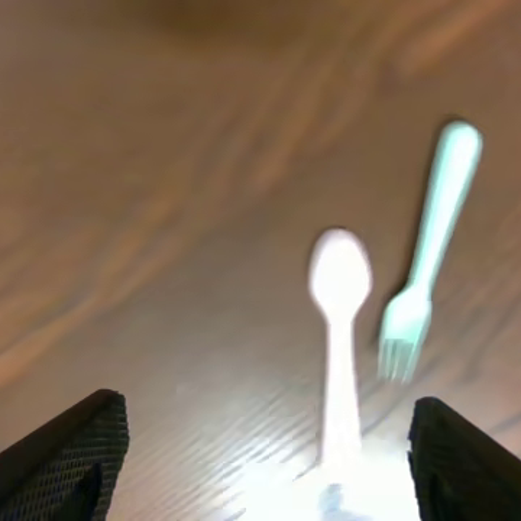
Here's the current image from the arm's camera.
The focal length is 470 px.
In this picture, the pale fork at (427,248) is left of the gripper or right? Right, judging by the image.
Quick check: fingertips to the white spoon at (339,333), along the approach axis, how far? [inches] The white spoon at (339,333): 7.0 inches.
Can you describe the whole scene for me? A white spoon and a pale mint-green fork lie near each other on a brown wooden-looking surface. Dark gripper fingers show at the bottom left and bottom right corners. The picture is a bit blurry, and there is a bright glare on the surface near the bottom.
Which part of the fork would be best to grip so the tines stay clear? The middle of its handle.
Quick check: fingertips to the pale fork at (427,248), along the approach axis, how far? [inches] 7.6 inches along the approach axis.
